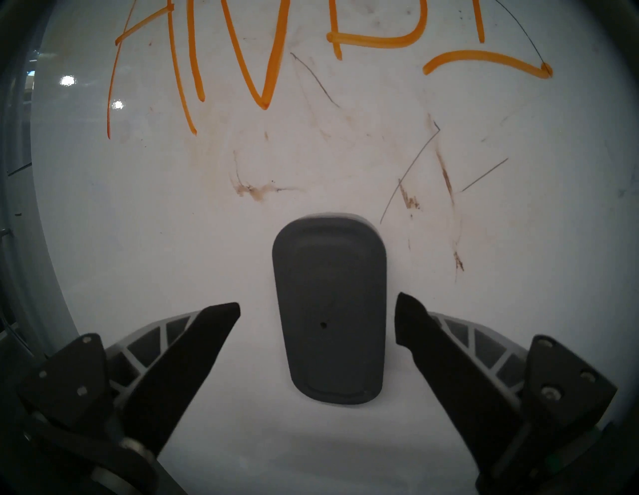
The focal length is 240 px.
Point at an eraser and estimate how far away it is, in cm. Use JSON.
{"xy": [330, 310], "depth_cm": 12.9}
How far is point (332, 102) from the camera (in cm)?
11.7
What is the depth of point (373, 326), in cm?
12.9
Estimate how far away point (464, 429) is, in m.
0.06
